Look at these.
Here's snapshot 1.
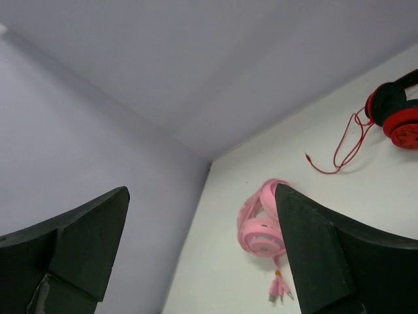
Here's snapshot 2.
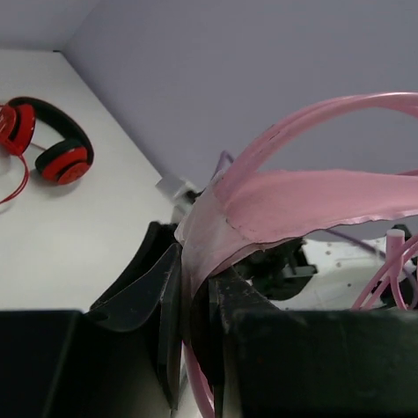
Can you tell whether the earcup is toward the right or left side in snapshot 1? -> Right
